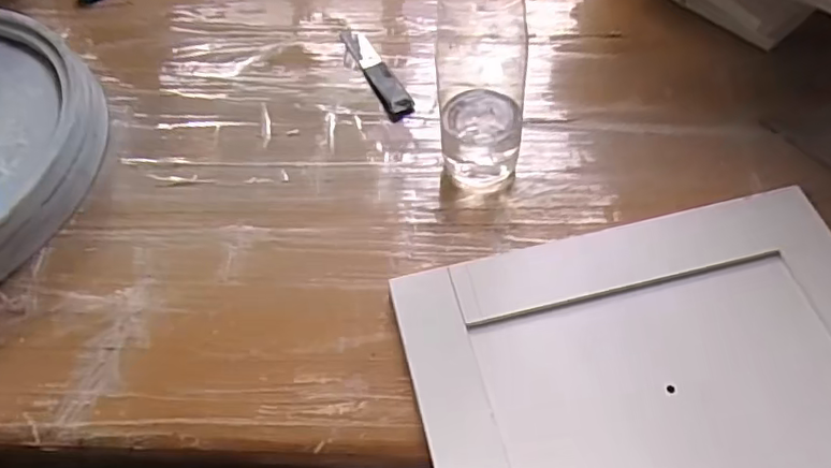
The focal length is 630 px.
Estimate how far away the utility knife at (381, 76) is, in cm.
52.0
